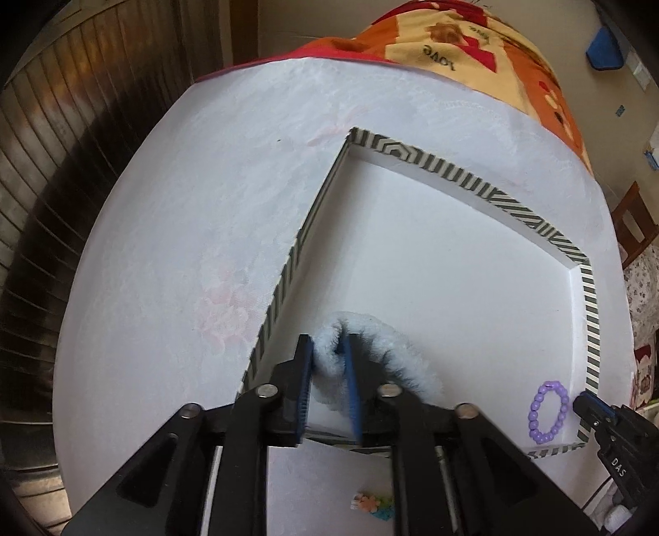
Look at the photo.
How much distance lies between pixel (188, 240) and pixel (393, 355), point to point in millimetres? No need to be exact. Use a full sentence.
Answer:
The vector from pixel (188, 240) to pixel (393, 355) has a length of 164 millimetres.
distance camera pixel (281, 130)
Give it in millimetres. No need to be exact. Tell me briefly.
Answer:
Looking through the camera, pixel (281, 130) is about 219 millimetres away.
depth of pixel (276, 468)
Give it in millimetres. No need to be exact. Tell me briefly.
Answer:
The camera sees pixel (276, 468) at a depth of 123 millimetres.
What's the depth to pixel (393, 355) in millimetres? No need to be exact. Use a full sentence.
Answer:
The estimated depth of pixel (393, 355) from the camera is 117 millimetres.
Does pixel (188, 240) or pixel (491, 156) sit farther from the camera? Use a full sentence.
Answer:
Of pixel (188, 240) and pixel (491, 156), the one farther from the camera is pixel (491, 156).
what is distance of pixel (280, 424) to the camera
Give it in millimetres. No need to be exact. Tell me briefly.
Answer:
The picture puts pixel (280, 424) at a depth of 66 millimetres.
